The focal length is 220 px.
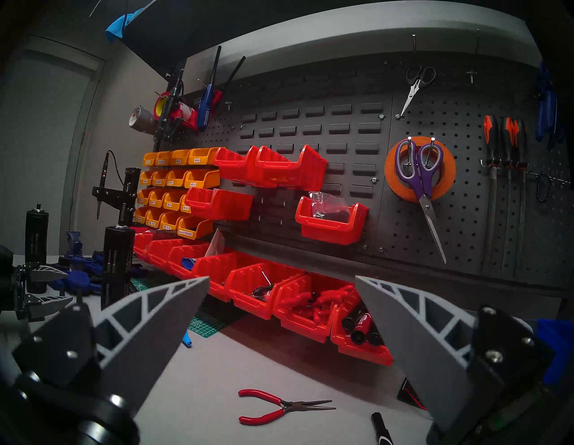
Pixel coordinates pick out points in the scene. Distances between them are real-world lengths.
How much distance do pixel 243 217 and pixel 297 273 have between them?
0.22 metres

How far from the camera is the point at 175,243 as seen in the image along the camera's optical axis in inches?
25.00

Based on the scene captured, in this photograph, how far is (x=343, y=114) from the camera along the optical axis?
52.6 cm

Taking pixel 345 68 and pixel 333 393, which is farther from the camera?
pixel 345 68

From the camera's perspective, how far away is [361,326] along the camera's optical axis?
0.28 m

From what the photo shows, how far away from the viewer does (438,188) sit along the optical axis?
0.33 meters

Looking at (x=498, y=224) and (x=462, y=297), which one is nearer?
(x=498, y=224)

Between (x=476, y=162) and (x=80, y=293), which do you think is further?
(x=80, y=293)

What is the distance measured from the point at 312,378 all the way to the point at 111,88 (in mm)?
2495

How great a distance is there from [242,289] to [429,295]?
41.7cm

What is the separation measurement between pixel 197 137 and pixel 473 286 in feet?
3.02

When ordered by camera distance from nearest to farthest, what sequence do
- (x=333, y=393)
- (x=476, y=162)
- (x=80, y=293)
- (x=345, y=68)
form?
(x=333, y=393) < (x=476, y=162) < (x=80, y=293) < (x=345, y=68)

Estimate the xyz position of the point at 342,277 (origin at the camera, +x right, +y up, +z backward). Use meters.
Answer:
(0.140, -0.134, -0.505)

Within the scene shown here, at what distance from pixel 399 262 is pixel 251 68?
89.1 centimetres

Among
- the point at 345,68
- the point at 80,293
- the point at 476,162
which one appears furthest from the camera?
the point at 345,68

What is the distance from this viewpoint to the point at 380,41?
1.931 ft

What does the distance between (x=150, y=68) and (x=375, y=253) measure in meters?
1.80

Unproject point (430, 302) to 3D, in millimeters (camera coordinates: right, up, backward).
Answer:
(53, -29, -72)

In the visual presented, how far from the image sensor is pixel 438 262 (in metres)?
0.41

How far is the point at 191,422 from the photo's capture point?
229mm

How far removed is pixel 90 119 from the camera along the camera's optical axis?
173.5cm

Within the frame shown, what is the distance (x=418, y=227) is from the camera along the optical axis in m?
0.43

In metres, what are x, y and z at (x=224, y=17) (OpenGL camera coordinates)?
(-0.196, 0.674, -0.612)
